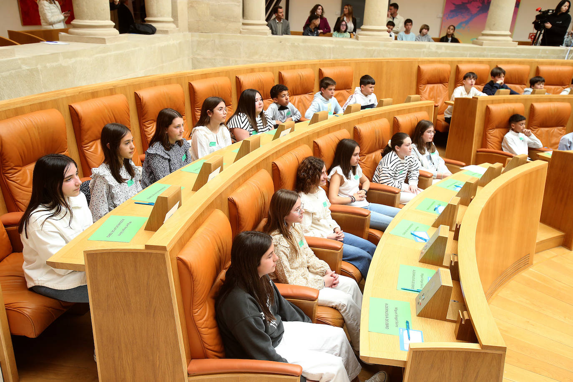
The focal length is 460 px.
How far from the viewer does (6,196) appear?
2.51 m

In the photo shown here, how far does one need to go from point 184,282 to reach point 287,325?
1.90ft

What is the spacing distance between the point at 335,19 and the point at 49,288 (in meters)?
10.6

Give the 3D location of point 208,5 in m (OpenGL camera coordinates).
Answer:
(-1.08, 2.57, -6.32)

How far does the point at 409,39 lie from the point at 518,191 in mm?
6275

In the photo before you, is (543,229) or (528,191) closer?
(528,191)

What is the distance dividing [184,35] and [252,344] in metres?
5.35

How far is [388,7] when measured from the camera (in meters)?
10.5

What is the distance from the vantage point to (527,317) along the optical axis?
2.96 m

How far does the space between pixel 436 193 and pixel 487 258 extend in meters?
0.58

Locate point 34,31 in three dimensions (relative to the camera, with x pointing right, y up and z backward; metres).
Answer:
(-3.78, 2.39, -6.83)

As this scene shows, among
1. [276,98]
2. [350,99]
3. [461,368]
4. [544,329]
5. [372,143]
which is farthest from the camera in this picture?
[350,99]

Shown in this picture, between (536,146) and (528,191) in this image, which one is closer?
(528,191)

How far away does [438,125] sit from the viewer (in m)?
5.97

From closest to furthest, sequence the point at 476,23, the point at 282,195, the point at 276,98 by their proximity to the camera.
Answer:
the point at 282,195, the point at 276,98, the point at 476,23

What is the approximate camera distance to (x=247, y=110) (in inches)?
152

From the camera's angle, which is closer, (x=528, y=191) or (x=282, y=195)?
(x=282, y=195)

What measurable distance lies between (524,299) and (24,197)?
3243mm

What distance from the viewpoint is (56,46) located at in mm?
4059

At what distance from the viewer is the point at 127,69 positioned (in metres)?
4.71

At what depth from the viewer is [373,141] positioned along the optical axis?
3.85m

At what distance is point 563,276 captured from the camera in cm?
350

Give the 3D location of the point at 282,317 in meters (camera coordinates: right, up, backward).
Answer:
(-0.02, -0.55, -1.98)
